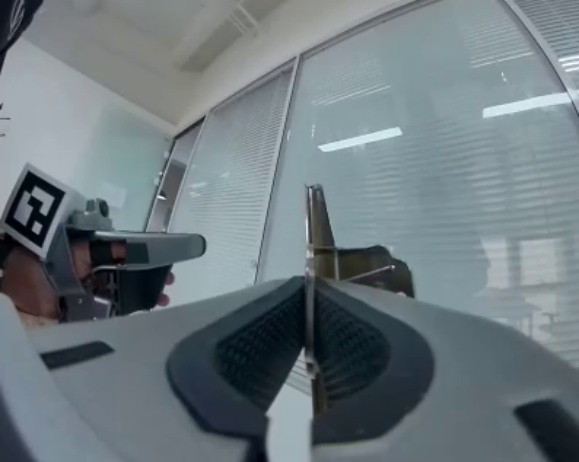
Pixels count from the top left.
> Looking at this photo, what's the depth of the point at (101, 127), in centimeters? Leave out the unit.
187.6
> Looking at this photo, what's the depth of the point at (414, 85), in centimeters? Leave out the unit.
61.8
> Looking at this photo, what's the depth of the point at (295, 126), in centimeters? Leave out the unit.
99.6
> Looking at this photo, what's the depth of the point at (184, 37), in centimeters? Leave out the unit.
210.3
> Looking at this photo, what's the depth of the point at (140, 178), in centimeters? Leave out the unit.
226.9
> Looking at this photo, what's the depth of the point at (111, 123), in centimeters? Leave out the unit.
195.0
